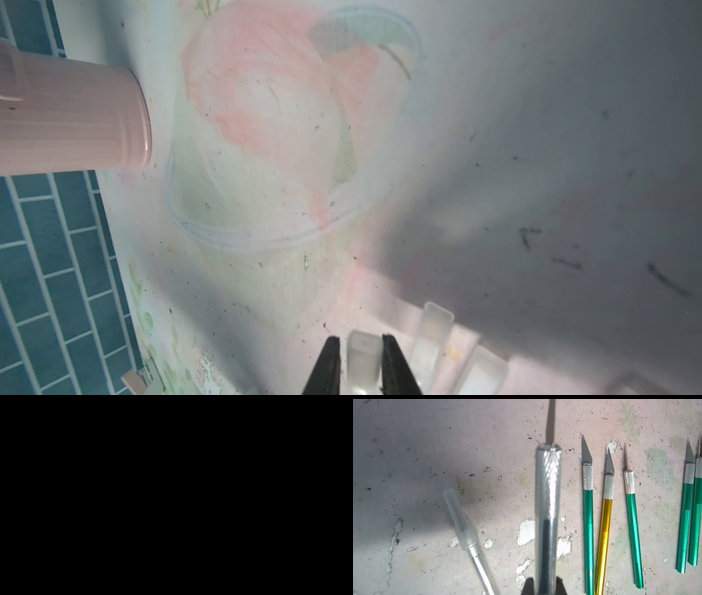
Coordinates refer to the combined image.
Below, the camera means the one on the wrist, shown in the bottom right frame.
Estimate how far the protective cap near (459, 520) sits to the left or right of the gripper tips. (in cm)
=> left: 5.9 cm
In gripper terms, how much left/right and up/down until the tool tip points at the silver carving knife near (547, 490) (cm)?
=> right: 0.2 cm / up: 4.7 cm
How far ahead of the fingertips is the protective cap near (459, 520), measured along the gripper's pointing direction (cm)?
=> approximately 4.3 cm
